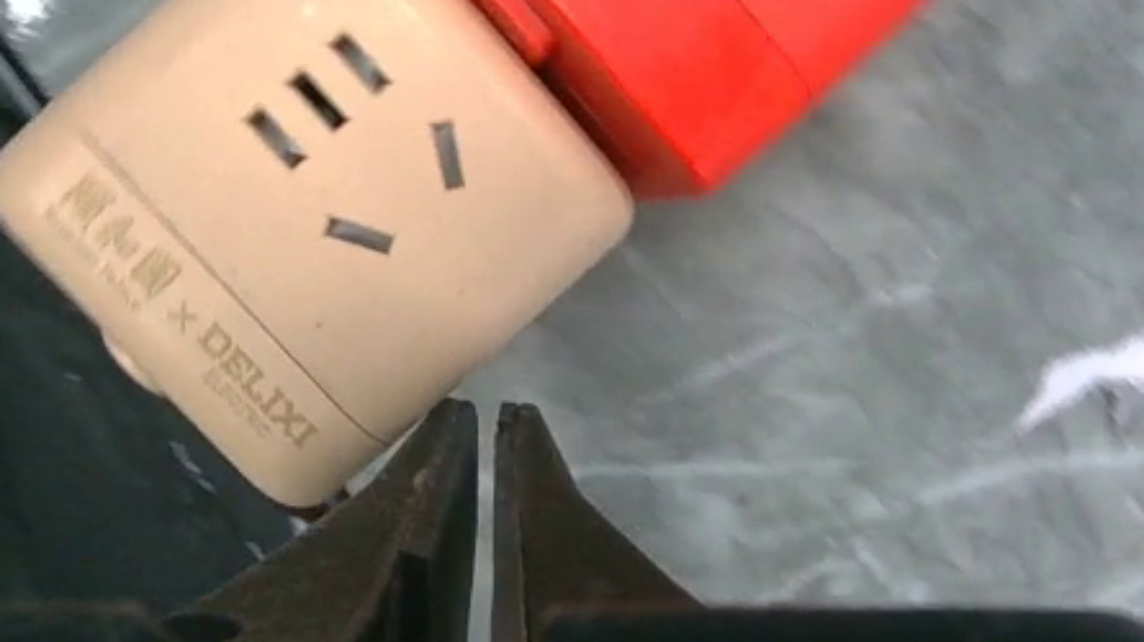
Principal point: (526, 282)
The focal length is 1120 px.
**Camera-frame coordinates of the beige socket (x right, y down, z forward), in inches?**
(-0.9, -0.4, 4.9)

